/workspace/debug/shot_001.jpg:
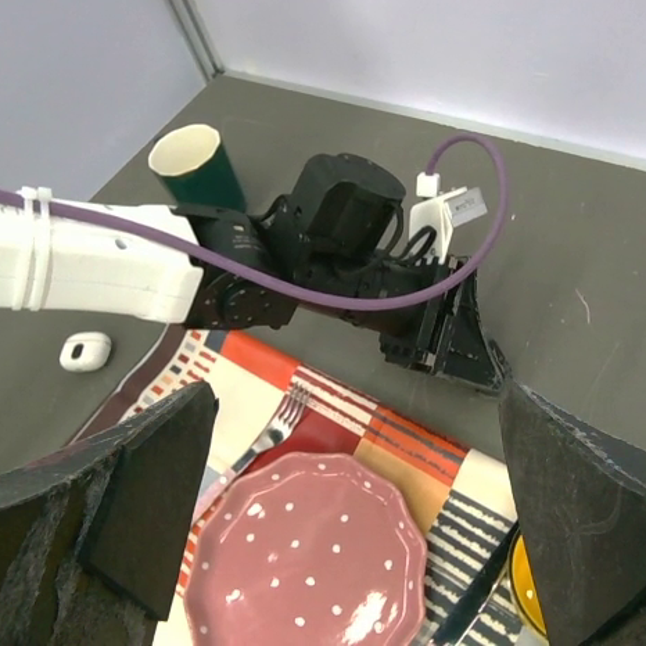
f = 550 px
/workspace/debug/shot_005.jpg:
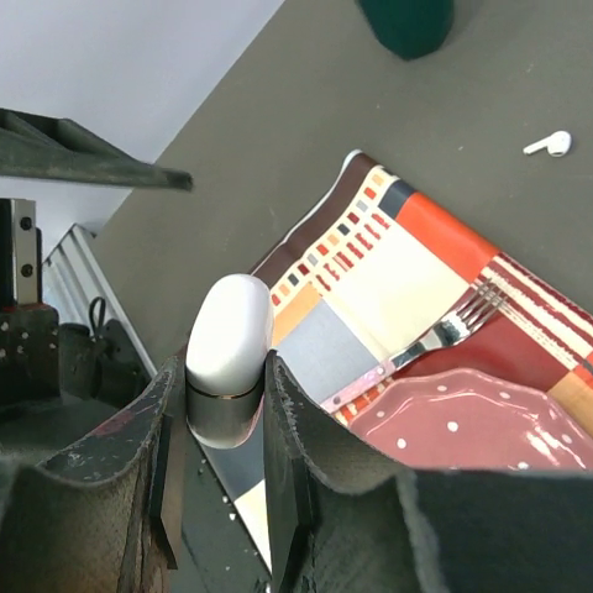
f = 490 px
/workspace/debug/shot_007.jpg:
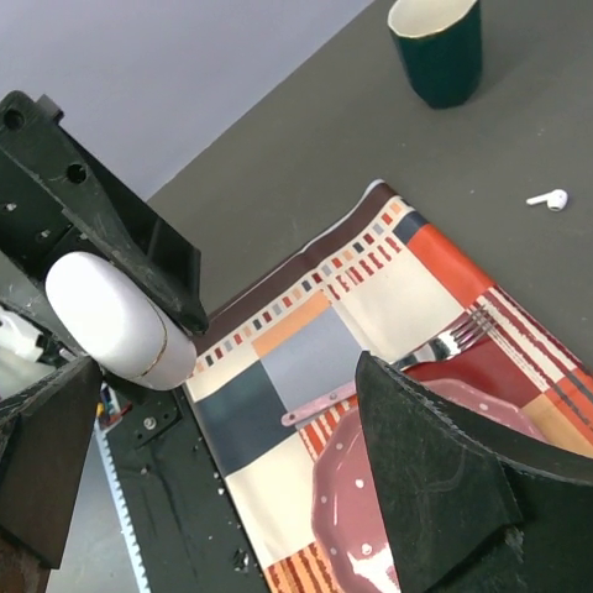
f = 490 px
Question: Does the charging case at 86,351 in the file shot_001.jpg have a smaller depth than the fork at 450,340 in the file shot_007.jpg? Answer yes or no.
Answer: No

